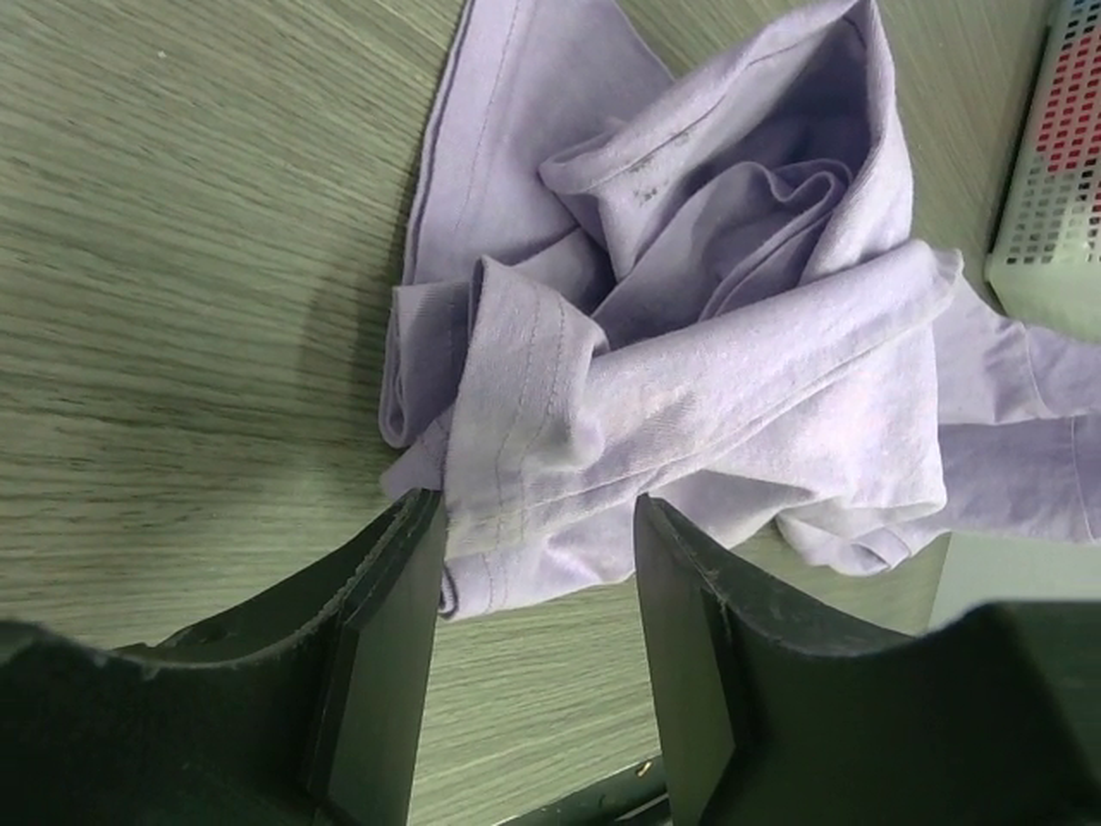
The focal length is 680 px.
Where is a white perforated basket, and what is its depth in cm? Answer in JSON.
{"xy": [1045, 257], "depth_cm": 57.4}
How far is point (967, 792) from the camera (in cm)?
3.8
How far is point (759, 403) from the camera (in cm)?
18.3
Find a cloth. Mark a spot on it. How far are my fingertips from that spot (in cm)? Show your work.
Where the fingertips would meet: pixel (537, 499), depth ≈ 14.9 cm
Cloth: pixel (671, 293), depth ≈ 20.7 cm
Forward = object depth - fingertip depth = 20.7 - 14.9 = 5.8 cm
Right of the fingertips ≈ 4.0 cm
Down from the fingertips ≈ -5.6 cm
Straight-line distance = √(forward² + right² + down²) = √(5.8² + 4.0² + (-5.6)²) = 9.0 cm
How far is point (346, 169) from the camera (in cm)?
15.4
